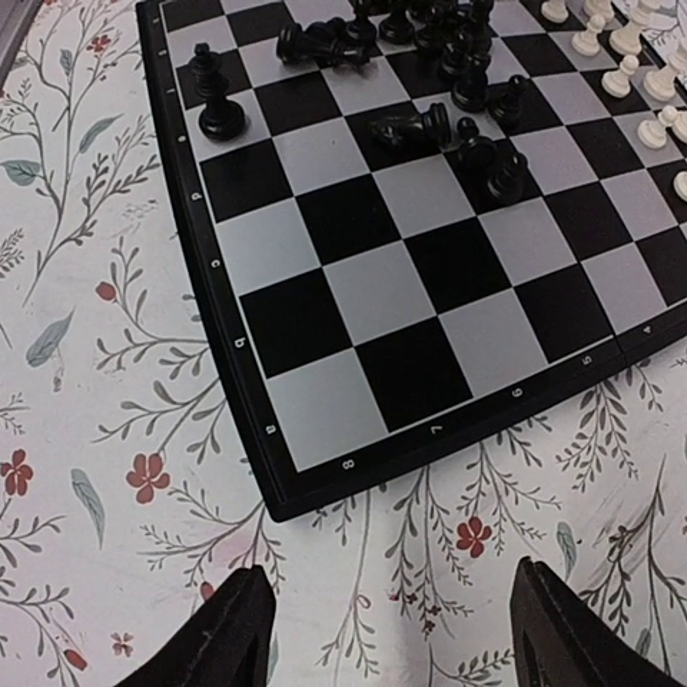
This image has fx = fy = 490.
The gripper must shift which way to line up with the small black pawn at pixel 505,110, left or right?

right

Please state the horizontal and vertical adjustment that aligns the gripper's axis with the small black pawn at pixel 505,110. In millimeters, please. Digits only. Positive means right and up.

[53, 96]

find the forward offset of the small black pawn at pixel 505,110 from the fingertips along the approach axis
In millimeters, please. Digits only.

154

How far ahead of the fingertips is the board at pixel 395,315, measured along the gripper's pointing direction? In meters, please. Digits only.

0.095

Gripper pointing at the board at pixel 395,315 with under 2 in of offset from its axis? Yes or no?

Yes.

